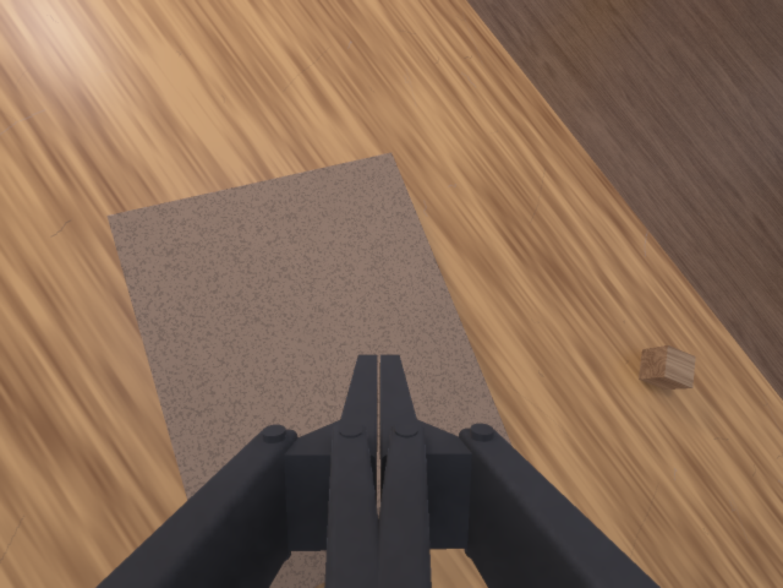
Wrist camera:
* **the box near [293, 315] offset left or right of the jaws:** Left: 4.6 cm
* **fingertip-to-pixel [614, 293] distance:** 24.0 cm
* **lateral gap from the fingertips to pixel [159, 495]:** Left: 11.0 cm
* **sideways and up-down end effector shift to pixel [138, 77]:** Left: 14.9 cm and up: 13.4 cm
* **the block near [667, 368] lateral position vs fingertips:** Right: 18.6 cm
